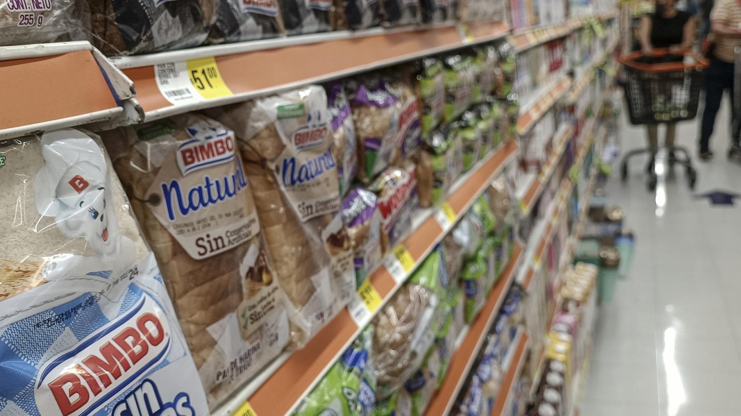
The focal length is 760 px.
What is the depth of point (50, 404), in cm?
64.1
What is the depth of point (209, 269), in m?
0.880
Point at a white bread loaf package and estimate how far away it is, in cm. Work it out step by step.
Pixel: (204, 245)
Edge pixels: (162, 122), (248, 378)
Apparent size = √((248 - 162)² + (378 - 122)²) = 270 px
Real size ≈ 31.0 cm
Distance from the camera = focal length × real size / apparent size = 760 × 31.0 / 270 = 87.3 cm
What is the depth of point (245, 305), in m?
0.939
